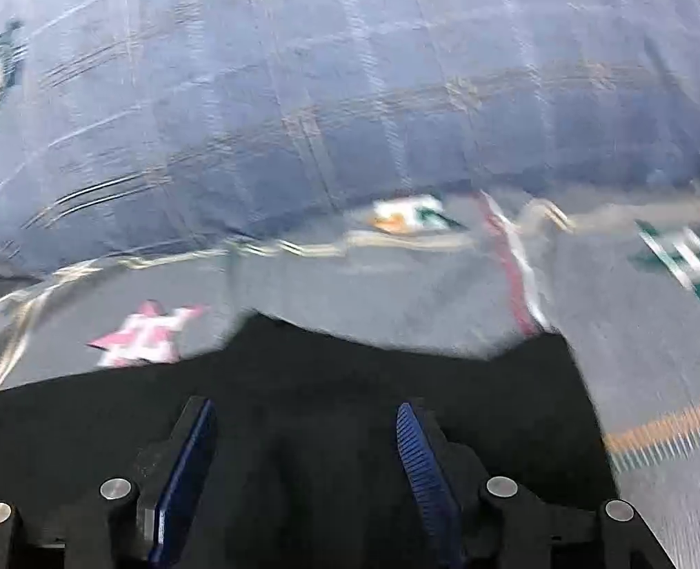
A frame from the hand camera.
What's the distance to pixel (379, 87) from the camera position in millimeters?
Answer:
371 millimeters
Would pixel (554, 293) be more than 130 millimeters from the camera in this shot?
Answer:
yes
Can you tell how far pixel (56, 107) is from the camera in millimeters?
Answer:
372 millimeters
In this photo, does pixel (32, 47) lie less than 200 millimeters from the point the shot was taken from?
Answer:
no
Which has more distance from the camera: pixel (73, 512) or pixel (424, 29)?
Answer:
pixel (424, 29)
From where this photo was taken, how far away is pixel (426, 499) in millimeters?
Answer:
83 millimeters
